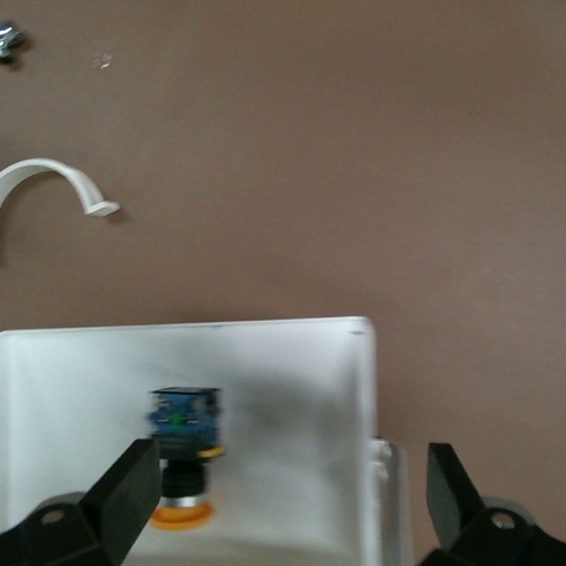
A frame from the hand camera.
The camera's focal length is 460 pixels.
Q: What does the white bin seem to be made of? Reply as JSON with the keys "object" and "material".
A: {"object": "white bin", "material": "plastic"}
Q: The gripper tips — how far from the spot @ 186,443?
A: 13.8 cm.
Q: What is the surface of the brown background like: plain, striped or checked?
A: Plain
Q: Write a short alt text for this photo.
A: Robot gripper over a white bin holding a small device
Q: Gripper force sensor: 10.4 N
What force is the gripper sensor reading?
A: The gripper force sensor reads 10.4 N.
